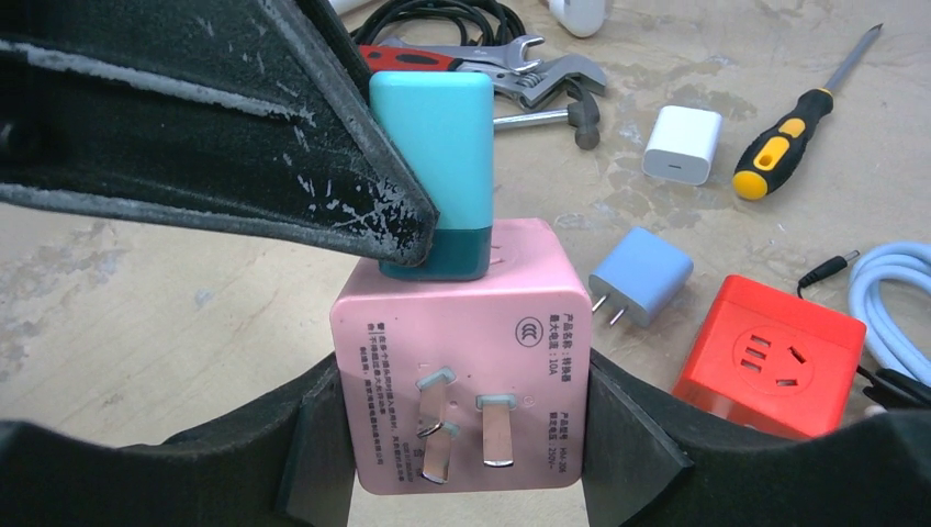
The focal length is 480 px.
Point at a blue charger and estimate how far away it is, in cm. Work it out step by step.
Position in the image: (638, 279)
Edges: (613, 307), (668, 243)
Span in the image = √((668 − 613)² + (307 − 243)²) = 84 px
Physical span ≈ 4.8 cm
Depth = focal length × physical span / span in the image = 480 × 4.8 / 84 = 27.4 cm
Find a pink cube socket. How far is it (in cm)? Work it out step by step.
Position in the image: (463, 351)
Edges: (337, 362), (589, 351)
Span in the image = √((589 − 337)² + (362 − 351)²) = 252 px
Physical span ≈ 6.1 cm
Depth = focal length × physical span / span in the image = 480 × 6.1 / 252 = 11.6 cm
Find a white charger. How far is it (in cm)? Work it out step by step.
Position in the image: (686, 129)
Edges: (673, 180), (690, 108)
Span in the image = √((690 − 673)² + (180 − 108)²) = 74 px
Physical span ≈ 4.9 cm
Depth = focal length × physical span / span in the image = 480 × 4.9 / 74 = 31.8 cm
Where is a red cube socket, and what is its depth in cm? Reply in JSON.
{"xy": [767, 373], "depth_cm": 19.7}
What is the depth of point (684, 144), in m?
0.303
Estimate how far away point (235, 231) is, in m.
0.087
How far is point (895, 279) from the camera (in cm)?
26.2
